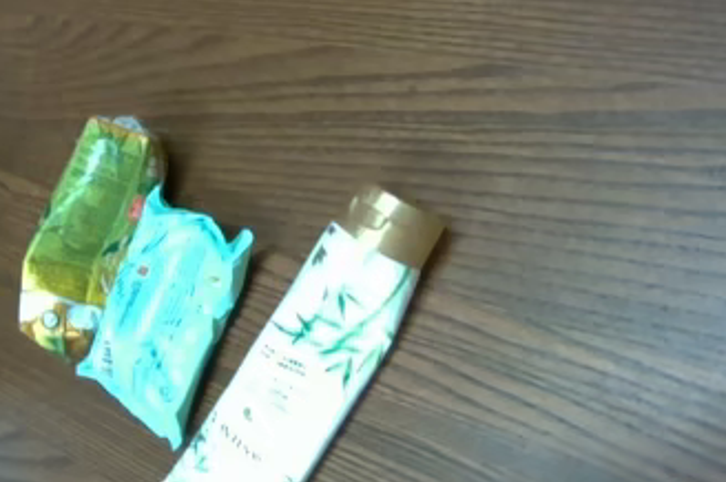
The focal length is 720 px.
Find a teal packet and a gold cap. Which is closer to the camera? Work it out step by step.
Teal packet: at (180, 279), depth ≈ 40.4 cm
Gold cap: at (390, 226), depth ≈ 33.1 cm
Depths: 33.1 < 40.4
Closer to the camera: gold cap
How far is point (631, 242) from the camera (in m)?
0.319
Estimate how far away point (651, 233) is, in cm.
31.5
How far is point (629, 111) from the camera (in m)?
0.330
